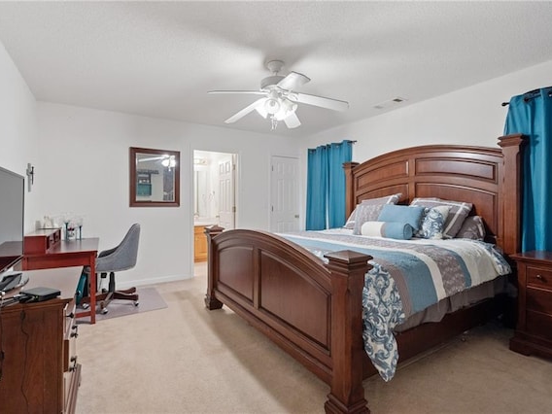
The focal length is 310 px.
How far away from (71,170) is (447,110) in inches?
184

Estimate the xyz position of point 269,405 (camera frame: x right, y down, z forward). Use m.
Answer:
(-0.04, 1.16, 1.78)

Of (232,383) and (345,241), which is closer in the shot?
(232,383)

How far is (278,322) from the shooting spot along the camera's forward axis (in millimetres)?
2274

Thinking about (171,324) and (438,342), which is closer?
(438,342)

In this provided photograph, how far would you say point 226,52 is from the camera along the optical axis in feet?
8.20

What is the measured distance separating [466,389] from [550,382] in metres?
0.59

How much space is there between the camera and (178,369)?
2150 millimetres

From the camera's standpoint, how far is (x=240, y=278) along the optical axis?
286cm

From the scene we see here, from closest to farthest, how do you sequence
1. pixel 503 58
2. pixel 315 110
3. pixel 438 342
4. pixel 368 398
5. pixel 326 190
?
pixel 368 398
pixel 438 342
pixel 503 58
pixel 315 110
pixel 326 190

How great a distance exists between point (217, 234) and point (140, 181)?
1.79 m

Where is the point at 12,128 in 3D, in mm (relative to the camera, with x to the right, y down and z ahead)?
(-2306, -683, 2613)

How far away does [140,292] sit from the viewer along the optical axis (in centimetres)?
399

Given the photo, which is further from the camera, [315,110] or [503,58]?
[315,110]

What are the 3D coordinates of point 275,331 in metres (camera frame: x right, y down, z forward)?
(-0.01, 0.94, 2.30)

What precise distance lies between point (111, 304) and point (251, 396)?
238 cm

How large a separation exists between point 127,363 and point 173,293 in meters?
1.71

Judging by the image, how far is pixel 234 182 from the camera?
5.37 metres

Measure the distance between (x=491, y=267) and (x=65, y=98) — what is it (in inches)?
188

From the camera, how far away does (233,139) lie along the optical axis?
5102mm

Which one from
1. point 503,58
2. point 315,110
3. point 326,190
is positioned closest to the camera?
point 503,58

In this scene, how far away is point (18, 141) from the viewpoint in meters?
2.83

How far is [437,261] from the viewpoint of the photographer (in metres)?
2.15
